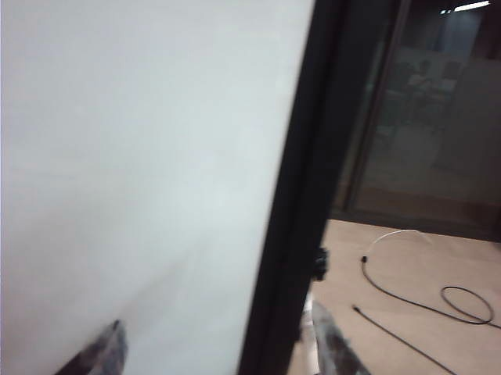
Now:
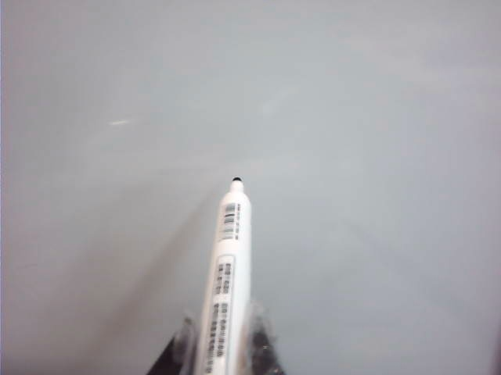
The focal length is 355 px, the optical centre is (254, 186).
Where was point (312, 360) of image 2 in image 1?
out of view
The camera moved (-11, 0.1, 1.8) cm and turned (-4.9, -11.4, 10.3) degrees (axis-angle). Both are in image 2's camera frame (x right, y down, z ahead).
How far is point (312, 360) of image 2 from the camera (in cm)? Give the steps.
Match in image 1: out of view, so can't triangulate
Depth ≈ 29.4 cm
